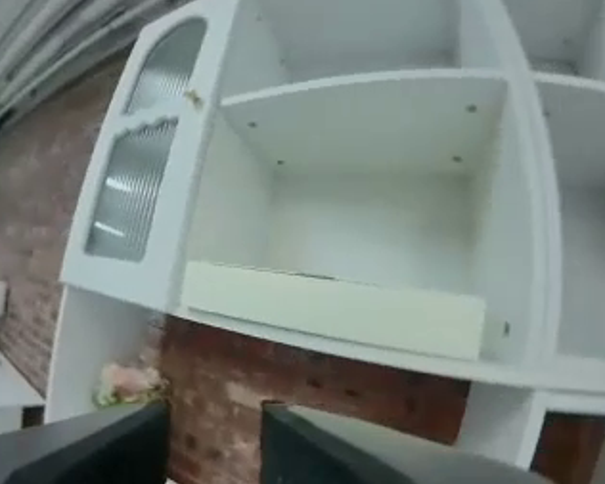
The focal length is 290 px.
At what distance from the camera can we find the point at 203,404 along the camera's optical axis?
609 mm

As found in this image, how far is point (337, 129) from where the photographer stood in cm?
44.6

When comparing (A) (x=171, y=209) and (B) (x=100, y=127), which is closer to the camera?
(A) (x=171, y=209)

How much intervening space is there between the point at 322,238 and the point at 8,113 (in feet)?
10.849

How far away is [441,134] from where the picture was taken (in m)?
0.426

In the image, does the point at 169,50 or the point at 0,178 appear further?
the point at 0,178

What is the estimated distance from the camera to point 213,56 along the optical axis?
1.381 ft

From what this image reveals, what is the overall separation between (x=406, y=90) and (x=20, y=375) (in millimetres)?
1649

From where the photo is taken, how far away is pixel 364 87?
1.161 feet

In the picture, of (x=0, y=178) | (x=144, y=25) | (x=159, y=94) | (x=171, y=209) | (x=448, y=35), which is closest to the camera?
(x=171, y=209)

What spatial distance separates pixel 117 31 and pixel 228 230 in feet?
5.224

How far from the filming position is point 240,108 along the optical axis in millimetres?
409

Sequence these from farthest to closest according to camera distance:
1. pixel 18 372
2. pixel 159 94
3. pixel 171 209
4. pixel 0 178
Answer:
pixel 0 178, pixel 18 372, pixel 159 94, pixel 171 209

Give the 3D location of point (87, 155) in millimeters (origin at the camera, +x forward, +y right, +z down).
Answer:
(1058, -967, -420)

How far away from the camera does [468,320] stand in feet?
0.843

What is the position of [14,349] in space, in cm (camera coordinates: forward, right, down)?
(91.5, -138.9, 55.0)

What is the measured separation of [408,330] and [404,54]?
0.631 m

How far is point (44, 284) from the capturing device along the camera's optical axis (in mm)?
938

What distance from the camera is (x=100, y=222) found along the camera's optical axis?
0.423 metres

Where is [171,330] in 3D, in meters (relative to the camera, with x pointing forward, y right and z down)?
(0.689, -0.339, 0.238)

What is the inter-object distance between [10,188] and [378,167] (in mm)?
2339

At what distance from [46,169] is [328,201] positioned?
163.1 cm

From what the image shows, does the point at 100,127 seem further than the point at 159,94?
Yes
